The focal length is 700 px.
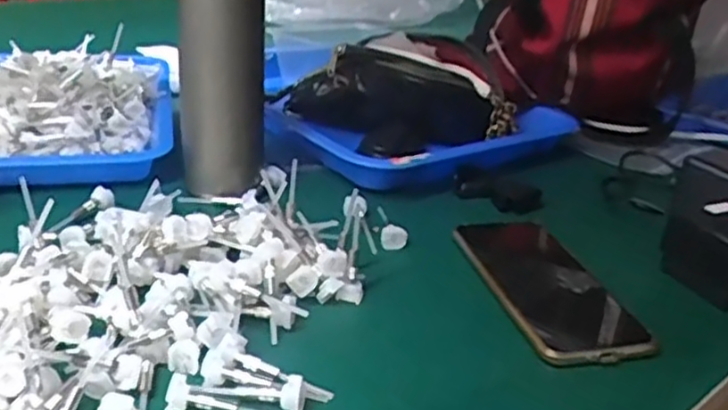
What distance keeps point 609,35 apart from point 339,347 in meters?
0.41

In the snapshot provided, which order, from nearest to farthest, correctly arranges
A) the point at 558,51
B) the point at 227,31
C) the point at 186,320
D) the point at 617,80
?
1. the point at 186,320
2. the point at 227,31
3. the point at 558,51
4. the point at 617,80

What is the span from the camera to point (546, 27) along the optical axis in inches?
26.60

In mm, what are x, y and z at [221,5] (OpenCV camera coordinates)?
(-105, -147, 520)

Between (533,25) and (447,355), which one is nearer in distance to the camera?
(447,355)

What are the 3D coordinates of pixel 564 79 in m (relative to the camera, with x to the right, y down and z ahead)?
(0.193, -0.121, 0.680)

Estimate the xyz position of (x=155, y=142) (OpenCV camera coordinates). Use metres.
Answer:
(-0.188, -0.057, 0.635)

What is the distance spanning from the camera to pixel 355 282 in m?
0.46

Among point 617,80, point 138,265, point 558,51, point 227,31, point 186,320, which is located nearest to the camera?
point 186,320

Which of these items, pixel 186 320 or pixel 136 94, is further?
pixel 136 94

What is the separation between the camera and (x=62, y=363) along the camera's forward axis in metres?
0.35

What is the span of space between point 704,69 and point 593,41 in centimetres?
20.5

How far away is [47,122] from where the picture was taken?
0.61 m

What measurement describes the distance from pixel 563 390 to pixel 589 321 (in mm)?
520

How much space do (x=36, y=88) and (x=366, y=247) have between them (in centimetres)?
34.4

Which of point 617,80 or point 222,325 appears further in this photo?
point 617,80

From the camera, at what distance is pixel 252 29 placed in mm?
540

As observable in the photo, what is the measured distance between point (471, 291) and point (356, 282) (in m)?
0.08

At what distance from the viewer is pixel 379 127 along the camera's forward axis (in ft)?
2.24

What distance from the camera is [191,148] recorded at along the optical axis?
573 millimetres

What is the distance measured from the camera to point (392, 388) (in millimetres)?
393

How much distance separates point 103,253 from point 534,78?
476mm

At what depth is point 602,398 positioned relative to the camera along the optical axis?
38.9cm
